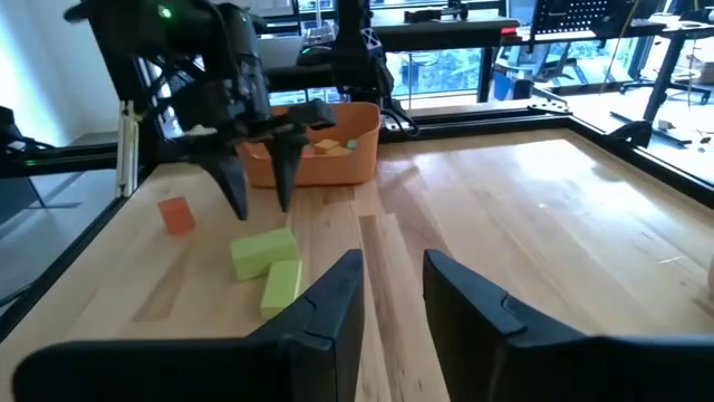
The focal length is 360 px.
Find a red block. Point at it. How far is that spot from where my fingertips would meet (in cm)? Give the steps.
Where the fingertips would meet: at (398, 264), depth: about 10.9 cm
Red block: at (176, 216), depth: about 42.1 cm
Ahead = object depth - fingertip depth = 42.1 - 10.9 = 31.2 cm
Right of the fingertips: about -22.8 cm
Down from the fingertips: about -0.2 cm
Distance = sqrt(ahead^2 + right^2 + down^2) = sqrt(31.2^2 + (-22.8)^2 + (-0.2)^2) = 38.6 cm
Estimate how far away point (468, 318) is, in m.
0.07
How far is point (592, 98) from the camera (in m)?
3.32
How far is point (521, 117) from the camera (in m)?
0.68
